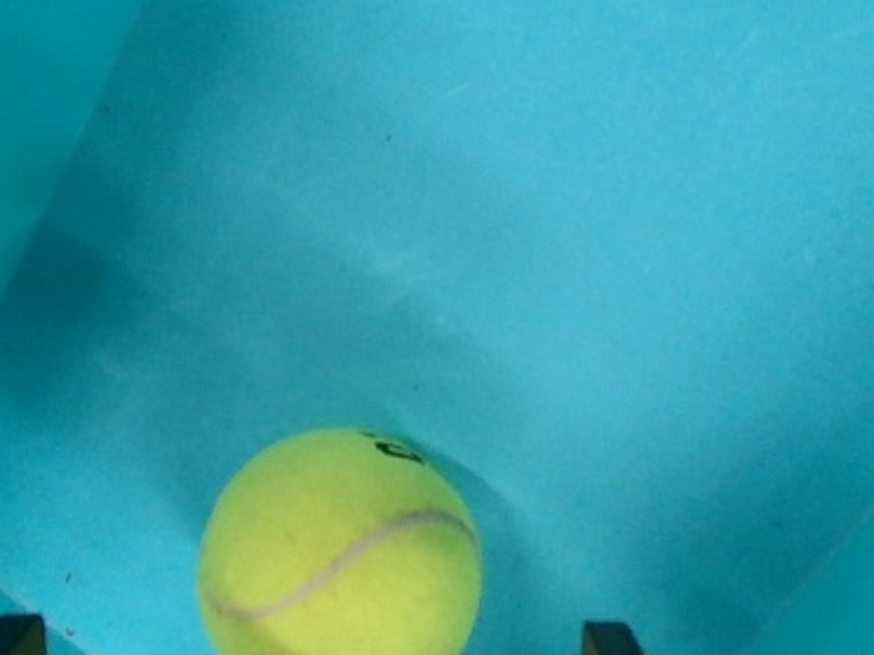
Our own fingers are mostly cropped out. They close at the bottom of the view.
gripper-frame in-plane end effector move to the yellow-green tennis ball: right: 0.3 centimetres, up: 1.0 centimetres
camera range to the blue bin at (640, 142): 20.1 centimetres
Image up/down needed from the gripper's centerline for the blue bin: up
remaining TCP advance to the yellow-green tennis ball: 2.0 centimetres
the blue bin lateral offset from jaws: right: 6.9 centimetres
